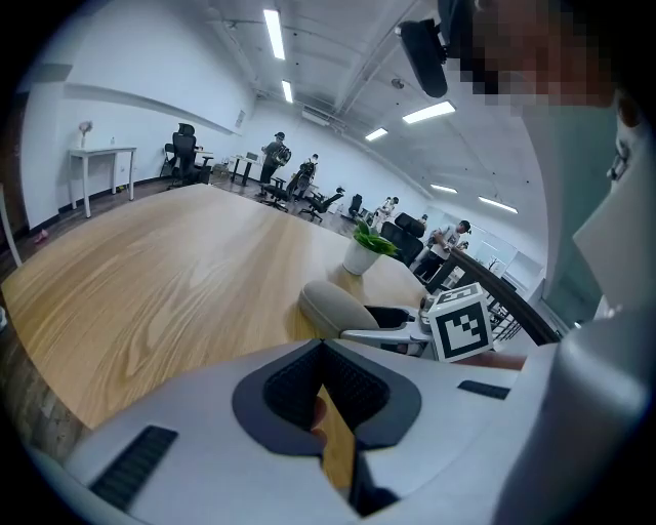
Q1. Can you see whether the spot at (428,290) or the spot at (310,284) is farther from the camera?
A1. The spot at (428,290), it's more distant.

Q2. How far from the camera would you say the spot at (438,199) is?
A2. Maybe 5.28 metres.

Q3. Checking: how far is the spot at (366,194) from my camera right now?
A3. The camera is 5.48 metres from the spot at (366,194).

